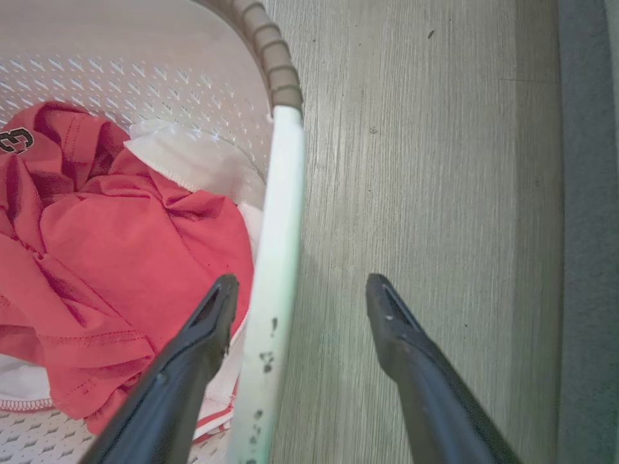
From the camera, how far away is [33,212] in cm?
17.9

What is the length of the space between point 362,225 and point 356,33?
5.96 inches

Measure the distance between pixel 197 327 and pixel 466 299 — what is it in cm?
18.4

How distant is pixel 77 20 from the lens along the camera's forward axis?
13.4 centimetres

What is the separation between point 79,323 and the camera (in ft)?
0.533

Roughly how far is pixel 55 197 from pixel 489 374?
299mm

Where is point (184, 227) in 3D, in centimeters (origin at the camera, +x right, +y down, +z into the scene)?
(-7.6, -0.3, 18.8)

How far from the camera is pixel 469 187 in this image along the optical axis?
220 millimetres

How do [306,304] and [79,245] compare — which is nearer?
[79,245]

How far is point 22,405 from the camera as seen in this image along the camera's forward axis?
173mm

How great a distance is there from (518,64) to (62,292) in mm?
331

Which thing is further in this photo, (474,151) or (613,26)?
(474,151)

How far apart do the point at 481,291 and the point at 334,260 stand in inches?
3.84

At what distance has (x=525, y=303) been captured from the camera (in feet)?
0.676

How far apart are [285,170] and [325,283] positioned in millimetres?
151

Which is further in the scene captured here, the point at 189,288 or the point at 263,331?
the point at 189,288

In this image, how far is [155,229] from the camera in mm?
180

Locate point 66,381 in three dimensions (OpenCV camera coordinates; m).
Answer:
(-0.131, 0.081, 0.163)

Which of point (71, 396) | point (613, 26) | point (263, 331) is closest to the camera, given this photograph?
point (263, 331)

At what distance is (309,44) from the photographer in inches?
9.79

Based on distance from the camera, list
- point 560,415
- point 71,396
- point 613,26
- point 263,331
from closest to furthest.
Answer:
point 263,331
point 613,26
point 71,396
point 560,415

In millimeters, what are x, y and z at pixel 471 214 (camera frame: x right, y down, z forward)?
(109, -12, 217)

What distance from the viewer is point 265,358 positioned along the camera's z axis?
0.240 feet
